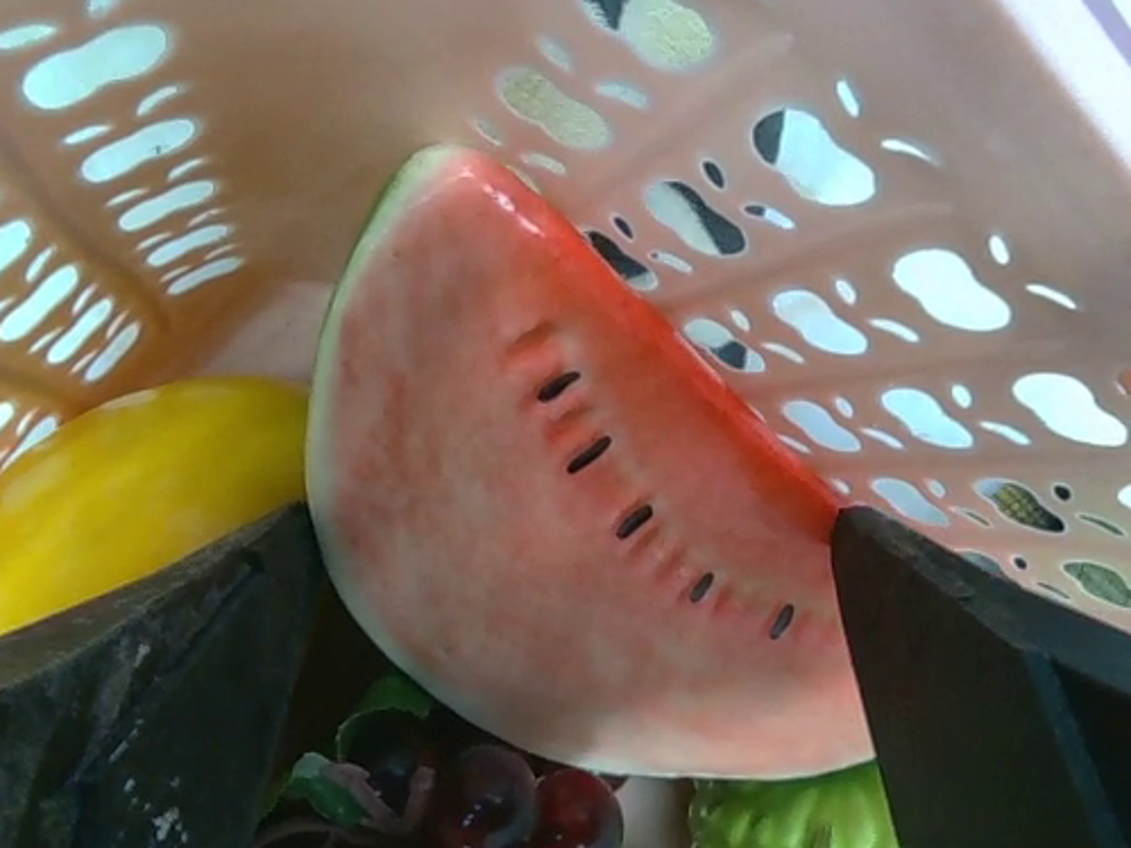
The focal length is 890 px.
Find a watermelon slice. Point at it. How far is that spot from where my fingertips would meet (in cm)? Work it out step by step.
Where the fingertips would meet: pixel (578, 518), depth ≈ 14.9 cm
Watermelon slice: pixel (567, 531), depth ≈ 14.9 cm
Ahead = object depth - fingertip depth = 14.9 - 14.9 = 0.0 cm
Right of the fingertips ≈ -0.2 cm
Down from the fingertips ≈ 0.2 cm
Total distance = √(ahead² + right² + down²) = √(0.0² + (-0.2)² + 0.2²) = 0.3 cm
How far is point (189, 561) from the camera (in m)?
0.113
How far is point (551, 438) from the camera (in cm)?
14.7
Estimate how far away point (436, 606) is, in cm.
14.4
